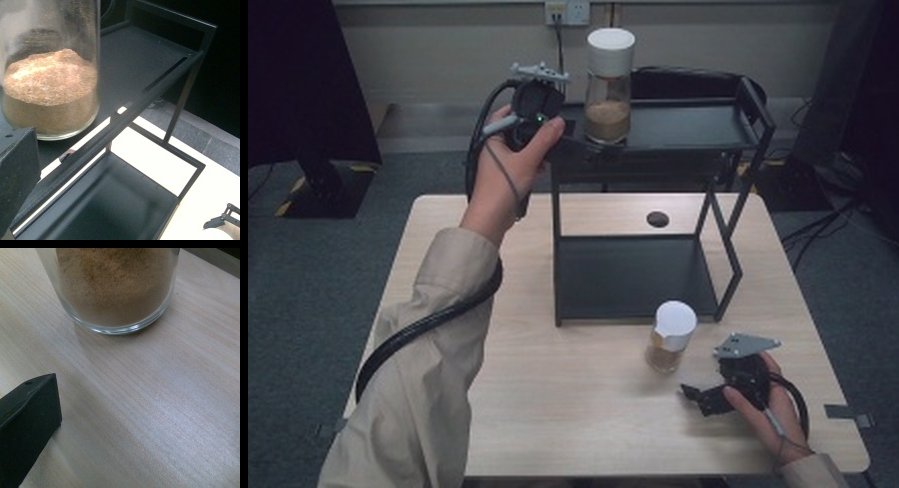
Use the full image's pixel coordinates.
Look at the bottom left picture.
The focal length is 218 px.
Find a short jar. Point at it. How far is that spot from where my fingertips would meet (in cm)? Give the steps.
Where the fingertips would meet: pixel (162, 384), depth ≈ 11.2 cm
Short jar: pixel (116, 282), depth ≈ 11.6 cm
Ahead = object depth - fingertip depth = 11.6 - 11.2 = 0.4 cm
Right of the fingertips ≈ -2.4 cm
Down from the fingertips ≈ -5.5 cm
Distance = √(ahead² + right² + down²) = √(0.4² + (-2.4)² + (-5.5)²) = 6.0 cm
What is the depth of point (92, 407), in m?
0.14
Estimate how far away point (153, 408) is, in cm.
13.7
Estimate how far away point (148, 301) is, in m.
0.14
